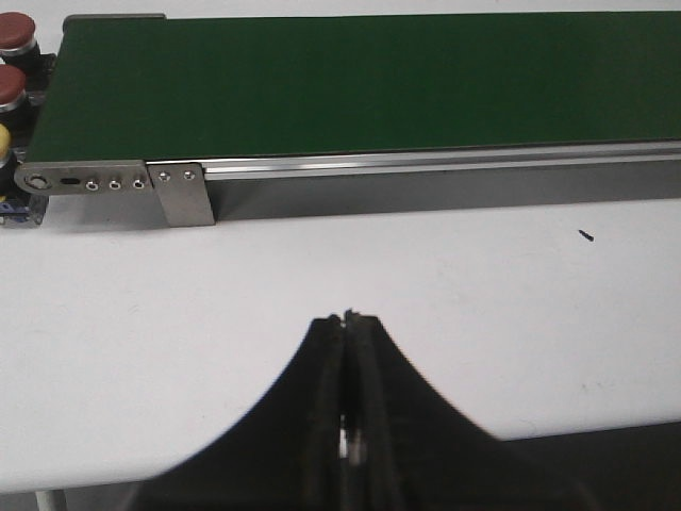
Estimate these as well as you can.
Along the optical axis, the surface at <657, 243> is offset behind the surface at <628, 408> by 7.1cm.
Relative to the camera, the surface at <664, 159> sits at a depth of 37.9cm.
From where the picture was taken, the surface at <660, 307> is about 37.2cm away.
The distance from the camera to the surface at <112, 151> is 33.8cm.
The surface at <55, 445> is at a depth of 30.3cm.
